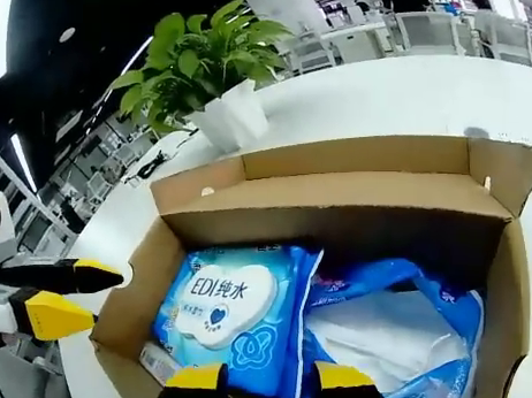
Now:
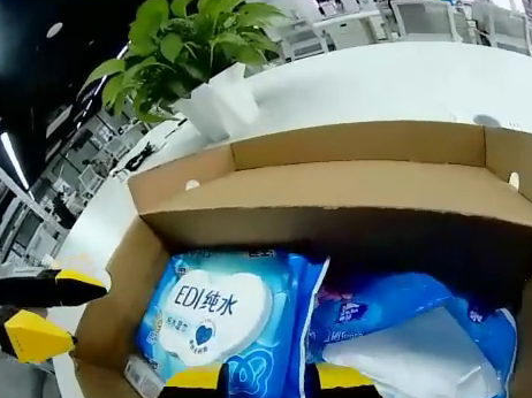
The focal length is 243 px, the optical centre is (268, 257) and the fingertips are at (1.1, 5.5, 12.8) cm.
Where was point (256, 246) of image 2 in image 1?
[264, 242]
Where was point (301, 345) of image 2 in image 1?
[299, 321]
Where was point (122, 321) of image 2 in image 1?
[140, 311]
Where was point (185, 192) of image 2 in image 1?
[201, 198]
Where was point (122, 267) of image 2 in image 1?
[144, 261]
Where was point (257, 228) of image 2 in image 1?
[265, 226]
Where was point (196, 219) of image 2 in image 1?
[212, 219]
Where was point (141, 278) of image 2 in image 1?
[161, 271]
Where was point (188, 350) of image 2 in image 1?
[203, 329]
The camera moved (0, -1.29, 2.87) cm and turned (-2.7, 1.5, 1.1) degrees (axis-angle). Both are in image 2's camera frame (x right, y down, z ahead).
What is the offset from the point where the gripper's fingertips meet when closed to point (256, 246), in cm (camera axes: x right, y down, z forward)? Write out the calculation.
Same point in image 1: (264, 242)
Lens distortion: too large to triangulate
Depth ≈ 15.8 cm
Right of the camera = (x − centre x) × depth ÷ focal length = (256 − 268) × 15.8 ÷ 243 = -0.8 cm
Down from the camera = (y − centre y) × depth ÷ focal length = (246 − 257) × 15.8 ÷ 243 = -0.7 cm
From the fingertips = (right, down, depth) − fingertips = (-0.8, -0.7, 15.8) − (1.1, 5.5, 12.8) = (-1.9, -6.2, 3.0) cm
Is that point where the fingertips would close? no
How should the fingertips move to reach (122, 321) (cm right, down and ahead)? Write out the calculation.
Same point in image 1: (140, 311)
Lens distortion: too large to triangulate
Depth ≈ 19.5 cm
Right of the camera ≈ -13.9 cm
Down from the camera ≈ 6.1 cm
From the fingertips = (right, down, depth) − fingertips = (-13.9, 6.1, 19.5) − (1.1, 5.5, 12.8) = (-15.0, 0.6, 6.7) cm
Is that point where the fingertips would close? no
